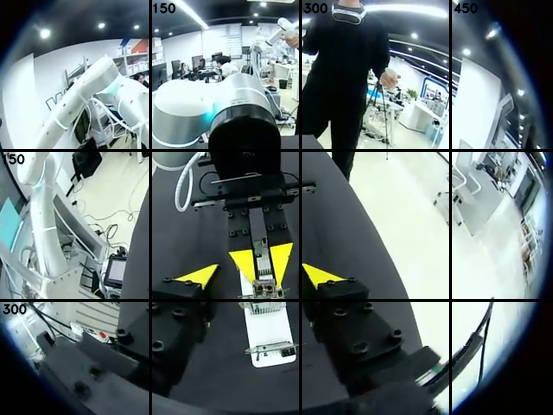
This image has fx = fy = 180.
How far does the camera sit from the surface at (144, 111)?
~0.296 meters

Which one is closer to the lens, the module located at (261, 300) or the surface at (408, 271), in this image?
the module located at (261, 300)

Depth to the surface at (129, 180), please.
~1.774 meters

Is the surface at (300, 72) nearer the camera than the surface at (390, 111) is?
no

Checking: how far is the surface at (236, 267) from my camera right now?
~0.375 meters

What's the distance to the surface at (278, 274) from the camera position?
~0.143 meters

